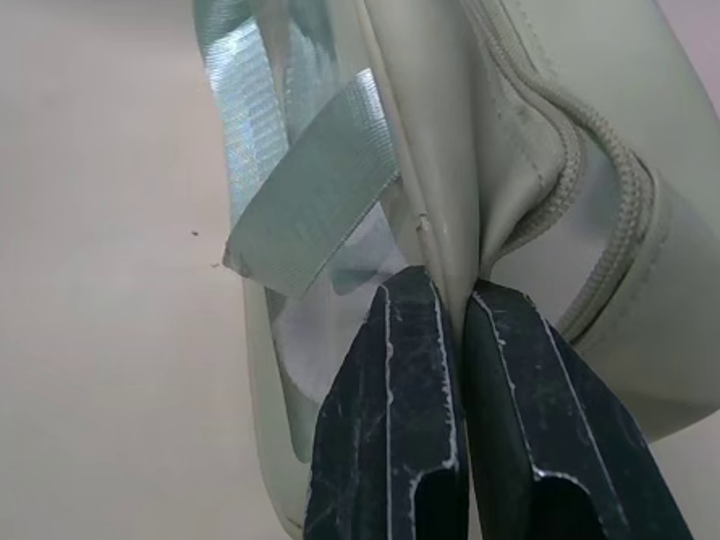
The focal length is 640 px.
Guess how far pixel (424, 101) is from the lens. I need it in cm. It's 9.4 cm away.
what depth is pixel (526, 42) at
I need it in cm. It's about 11.8 cm away.
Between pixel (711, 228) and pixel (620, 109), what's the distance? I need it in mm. It's about 26 mm.
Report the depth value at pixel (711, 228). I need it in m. Roughly 0.104 m.
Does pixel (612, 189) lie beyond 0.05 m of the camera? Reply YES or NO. YES
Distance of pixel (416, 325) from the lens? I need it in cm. The camera is 7.7 cm from pixel (416, 325).
